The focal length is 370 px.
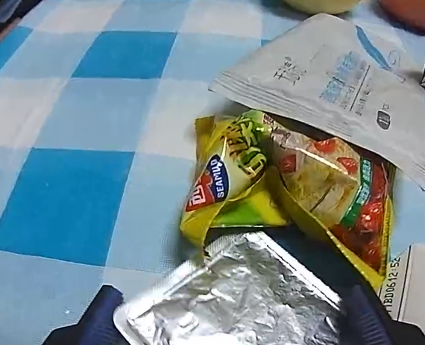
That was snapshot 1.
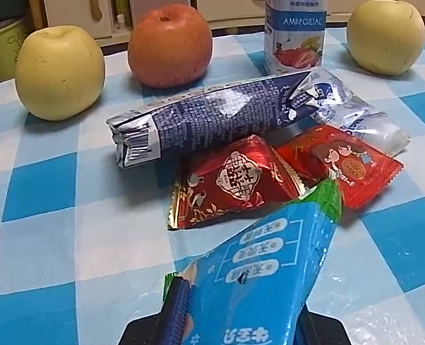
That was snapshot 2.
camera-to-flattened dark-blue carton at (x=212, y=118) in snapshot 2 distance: 204 millimeters
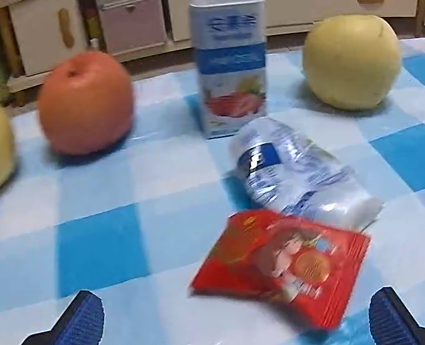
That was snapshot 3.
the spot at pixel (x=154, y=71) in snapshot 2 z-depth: 302 millimeters
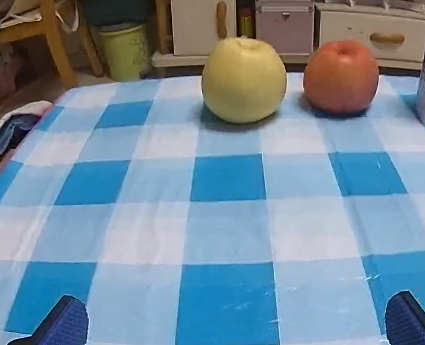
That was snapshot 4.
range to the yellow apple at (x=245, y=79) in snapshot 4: 310 millimeters
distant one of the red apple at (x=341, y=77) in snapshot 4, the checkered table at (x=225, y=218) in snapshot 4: the red apple
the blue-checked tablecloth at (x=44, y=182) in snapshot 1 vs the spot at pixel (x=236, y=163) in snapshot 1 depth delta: 30 millimeters
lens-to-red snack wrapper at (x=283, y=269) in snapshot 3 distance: 158 millimeters
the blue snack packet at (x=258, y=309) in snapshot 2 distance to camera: 85 millimeters
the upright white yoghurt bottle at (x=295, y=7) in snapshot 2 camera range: 274 millimeters
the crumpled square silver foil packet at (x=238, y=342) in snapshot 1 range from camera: 107 millimeters
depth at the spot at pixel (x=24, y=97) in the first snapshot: 194 millimeters
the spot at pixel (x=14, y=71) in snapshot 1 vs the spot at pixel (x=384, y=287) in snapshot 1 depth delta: 97 millimeters
